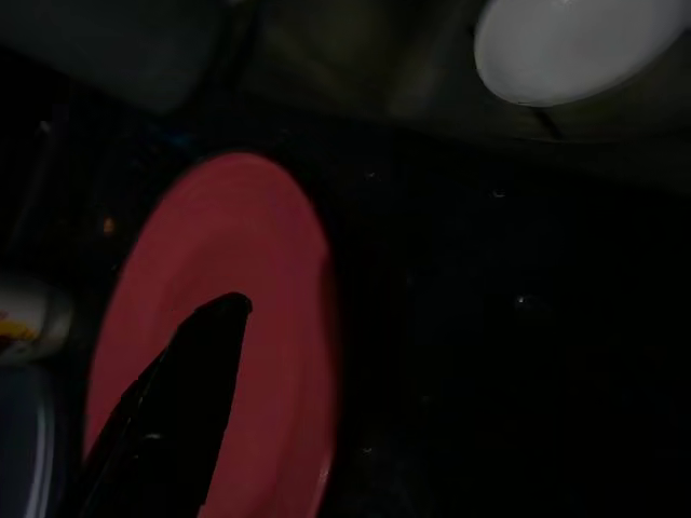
[request] What's the z-distance of the point at <259, 223> from the camera? Tell me briefly.
[reply] Maybe 8.3 inches.
[request] What's the z-distance of the point at <227, 69> from the camera? Tell me briefly.
[reply] Maybe 13.4 inches.
[request] What's the z-distance of the point at <242, 144> from the camera? Tell me briefly.
[reply] Maybe 10.2 inches.
[request] What's the z-distance of the point at <62, 118> from the camera? Tell me briefly.
[reply] Maybe 15.8 inches.
[request] What's the z-distance of the point at <429, 499> from the camera? Tell me briefly.
[reply] Maybe 4.9 inches.
[request] What's the z-distance of the point at <190, 125> from the camera? Tell me briefly.
[reply] Maybe 12.8 inches.
[request] What's the distance to the point at <172, 192> from the camera position? Tell me briefly.
[reply] Maybe 11.0 inches.
[request] Give an estimate of the distance between the point at <242, 144> and the point at <62, 118>. Tell me briefly.
[reply] roughly 10.0 inches
